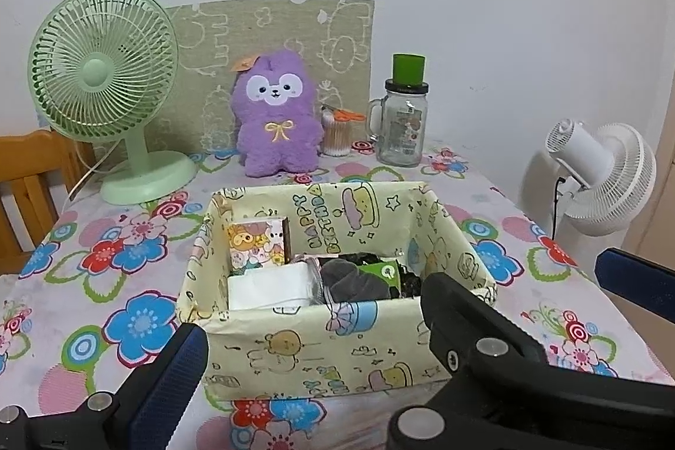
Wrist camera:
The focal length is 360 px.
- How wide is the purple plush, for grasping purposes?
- 12.0 cm
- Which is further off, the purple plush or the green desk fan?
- the purple plush
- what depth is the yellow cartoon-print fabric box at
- 21.0 cm
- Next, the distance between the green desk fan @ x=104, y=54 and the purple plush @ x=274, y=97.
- 27.4 cm
